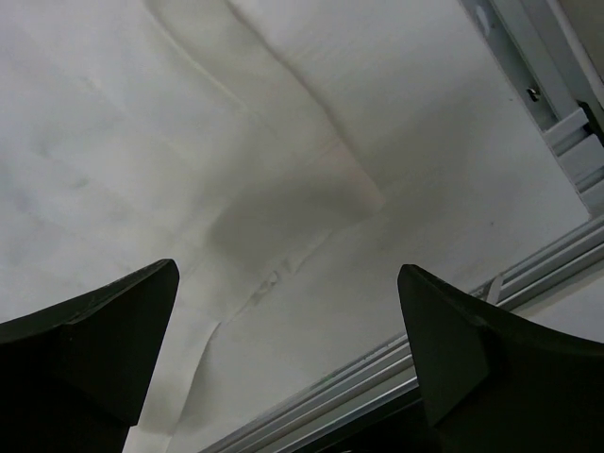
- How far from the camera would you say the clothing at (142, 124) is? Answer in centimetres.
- Approximately 16.7 centimetres.
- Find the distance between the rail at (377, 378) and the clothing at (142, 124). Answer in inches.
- About 8.9 inches, straight-line.
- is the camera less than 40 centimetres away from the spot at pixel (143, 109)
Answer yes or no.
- yes
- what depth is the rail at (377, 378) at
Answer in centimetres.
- It's roughly 26.8 centimetres from the lens.
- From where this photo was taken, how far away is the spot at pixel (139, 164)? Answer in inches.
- Roughly 6.9 inches from the viewpoint.
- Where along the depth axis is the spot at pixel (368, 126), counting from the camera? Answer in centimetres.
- About 17.4 centimetres.
